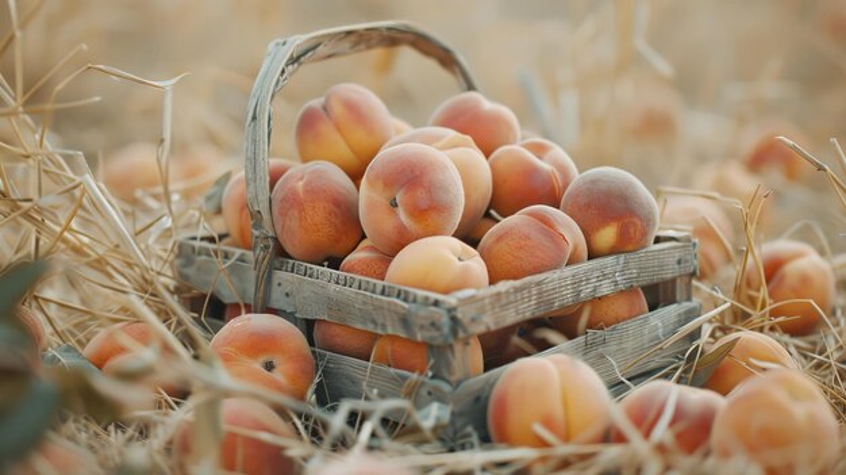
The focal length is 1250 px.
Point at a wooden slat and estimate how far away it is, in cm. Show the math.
Pixel: (592, 353)
Edges: (454, 410), (698, 315)
Span in pixels = sqrt((698 - 454)**2 + (410 - 315)**2) = 262 px
Actual span ~ 16.7 cm
Depth = focal length * actual span / span in pixels = 1250 * 16.7 / 262 = 79.7 cm
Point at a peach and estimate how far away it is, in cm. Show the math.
Pixel: (549, 402)
Edges: (488, 406), (610, 399)
Span in pixels = sqrt((610 - 488)**2 + (406 - 399)**2) = 122 px
Actual span ~ 6.9 cm
Depth = focal length * actual span / span in pixels = 1250 * 6.9 / 122 = 70.7 cm
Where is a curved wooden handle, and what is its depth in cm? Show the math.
Pixel: (279, 79)
Edges: (254, 309), (381, 22)
Span in pixels = sqrt((381 - 254)**2 + (309 - 22)**2) = 314 px
Actual span ~ 21.0 cm
Depth = focal length * actual span / span in pixels = 1250 * 21.0 / 314 = 83.6 cm
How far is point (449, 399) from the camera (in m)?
0.72
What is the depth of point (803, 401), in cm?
68.3
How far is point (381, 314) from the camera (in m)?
0.75
